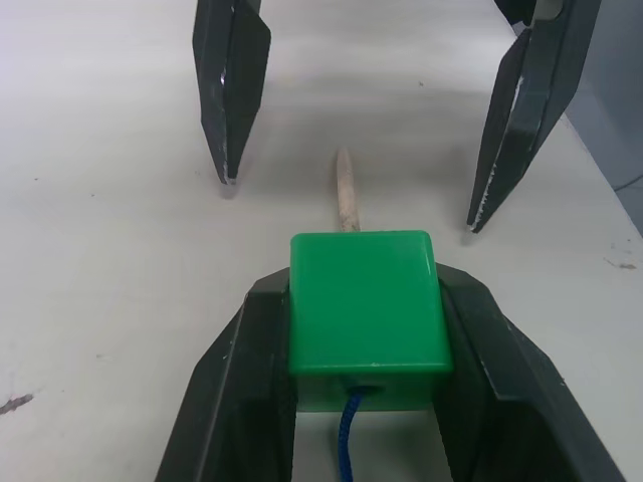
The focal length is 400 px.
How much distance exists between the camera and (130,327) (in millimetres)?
103

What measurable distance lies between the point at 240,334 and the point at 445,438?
4.3 centimetres

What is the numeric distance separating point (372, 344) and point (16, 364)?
0.298 feet

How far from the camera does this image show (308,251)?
8.0cm

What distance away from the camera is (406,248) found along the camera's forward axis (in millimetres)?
79

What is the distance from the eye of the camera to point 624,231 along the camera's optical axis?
0.394 ft

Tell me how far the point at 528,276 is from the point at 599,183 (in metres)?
0.049

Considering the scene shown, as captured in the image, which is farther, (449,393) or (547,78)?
(547,78)

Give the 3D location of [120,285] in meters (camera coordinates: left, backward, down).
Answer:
(0.056, -0.110, 0.013)

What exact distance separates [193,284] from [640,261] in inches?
5.07

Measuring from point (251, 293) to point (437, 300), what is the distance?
0.035 meters

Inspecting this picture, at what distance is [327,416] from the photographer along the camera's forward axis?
0.282ft

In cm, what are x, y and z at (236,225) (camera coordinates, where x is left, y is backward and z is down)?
(2.5, -12.0, -0.4)

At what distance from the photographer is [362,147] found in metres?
0.138

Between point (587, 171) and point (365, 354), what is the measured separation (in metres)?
0.116

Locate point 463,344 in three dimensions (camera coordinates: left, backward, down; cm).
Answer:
(-2.3, -6.4, 1.7)

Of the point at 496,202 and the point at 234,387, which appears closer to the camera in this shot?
the point at 234,387

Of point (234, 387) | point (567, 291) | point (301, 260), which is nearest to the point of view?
point (234, 387)

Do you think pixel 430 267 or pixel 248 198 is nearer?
pixel 430 267

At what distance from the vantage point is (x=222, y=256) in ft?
0.374

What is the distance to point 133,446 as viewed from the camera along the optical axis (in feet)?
0.282

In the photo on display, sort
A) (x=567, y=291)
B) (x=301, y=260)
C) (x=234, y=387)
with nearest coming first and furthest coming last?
1. (x=234, y=387)
2. (x=301, y=260)
3. (x=567, y=291)

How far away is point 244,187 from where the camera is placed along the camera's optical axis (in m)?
0.128
